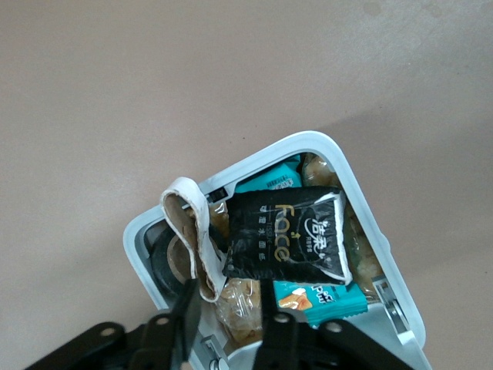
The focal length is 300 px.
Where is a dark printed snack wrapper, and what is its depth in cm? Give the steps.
Location: (286, 237)
Edges: (230, 230), (343, 236)
Span in the image = sqrt((343 - 230)^2 + (236 - 230)^2) = 113 px
Actual span: about 6.5 cm
Depth = focal length * actual span / span in the image = 300 * 6.5 / 113 = 17.3 cm
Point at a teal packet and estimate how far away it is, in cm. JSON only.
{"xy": [322, 304], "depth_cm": 18.7}
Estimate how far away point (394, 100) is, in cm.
25.5
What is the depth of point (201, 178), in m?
0.298
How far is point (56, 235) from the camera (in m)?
0.342
